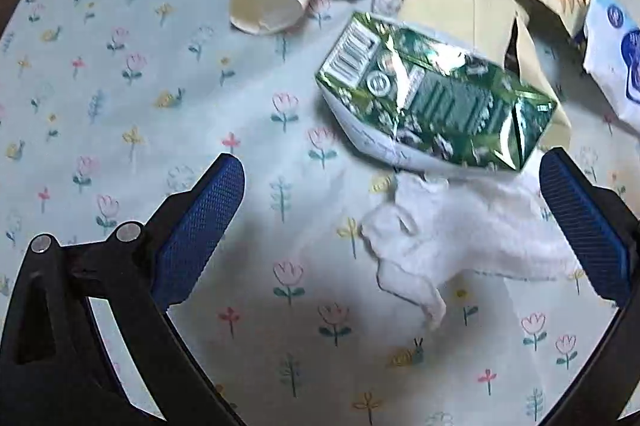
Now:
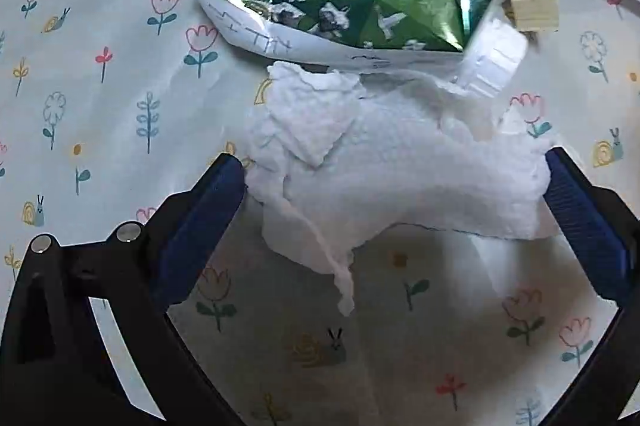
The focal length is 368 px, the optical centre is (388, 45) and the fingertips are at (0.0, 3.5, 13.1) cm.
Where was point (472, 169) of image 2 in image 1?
[511, 237]
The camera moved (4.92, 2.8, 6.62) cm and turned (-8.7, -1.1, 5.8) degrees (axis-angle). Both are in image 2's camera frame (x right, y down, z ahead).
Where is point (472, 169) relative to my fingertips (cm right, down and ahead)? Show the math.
Match in image 1: (511, 237)
Lens distortion: too large to triangulate
Estimated depth ≈ 10.4 cm
Right of the camera ≈ 2.5 cm
Down from the camera ≈ 3.7 cm
From the fingertips = (right, down, depth) - fingertips = (2.5, 3.7, 10.4) - (0.0, 3.5, 13.1) = (2.5, 0.2, -2.7) cm
Between the fingers? maybe
